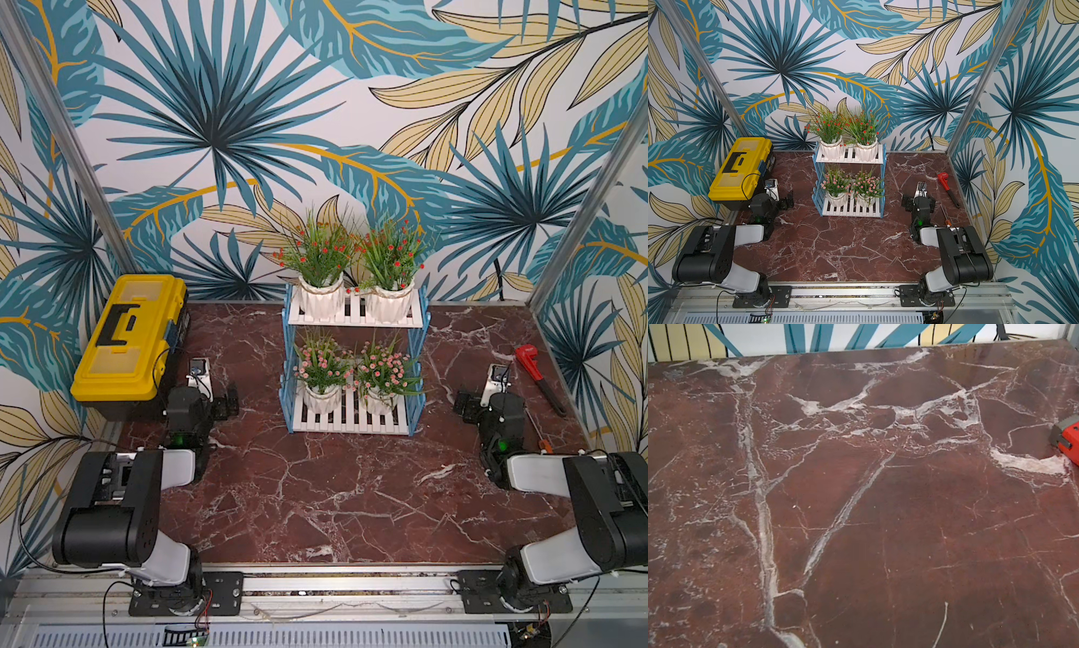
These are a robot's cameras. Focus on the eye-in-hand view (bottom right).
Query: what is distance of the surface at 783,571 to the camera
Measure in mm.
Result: 227mm
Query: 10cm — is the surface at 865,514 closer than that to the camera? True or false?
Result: False
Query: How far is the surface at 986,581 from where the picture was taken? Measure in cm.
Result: 20.6cm
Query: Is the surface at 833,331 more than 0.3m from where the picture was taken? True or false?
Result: True
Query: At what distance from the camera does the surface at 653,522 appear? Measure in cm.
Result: 26.3cm
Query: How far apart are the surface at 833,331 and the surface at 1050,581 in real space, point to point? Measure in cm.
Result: 35.3cm
